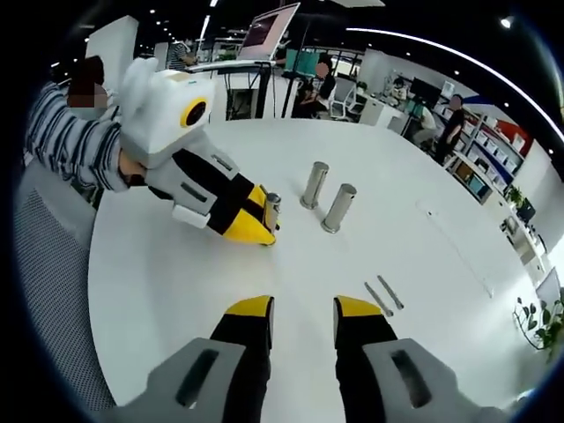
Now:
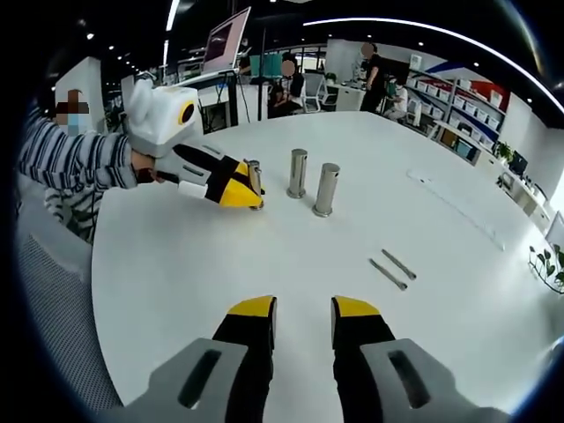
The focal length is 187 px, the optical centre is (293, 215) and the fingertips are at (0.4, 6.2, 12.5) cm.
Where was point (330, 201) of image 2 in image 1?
[340, 219]
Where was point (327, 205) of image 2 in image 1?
[336, 222]
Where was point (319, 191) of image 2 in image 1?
[332, 207]
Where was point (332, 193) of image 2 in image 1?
[344, 212]
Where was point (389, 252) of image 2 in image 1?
[383, 279]
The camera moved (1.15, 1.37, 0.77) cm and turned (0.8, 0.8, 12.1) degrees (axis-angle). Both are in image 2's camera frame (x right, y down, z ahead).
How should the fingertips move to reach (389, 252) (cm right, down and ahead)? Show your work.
In image 1: (383, 279)
Lens distortion: too large to triangulate
Estimated depth ≈ 19.3 cm
Right of the camera ≈ 11.0 cm
Down from the camera ≈ 4.3 cm
Offset = (right, down, depth) − fingertips = (11.0, 4.3, 19.3) − (0.4, 6.2, 12.5) = (10.6, -1.9, 6.8) cm
If I closed now, would that point be between the fingertips? no
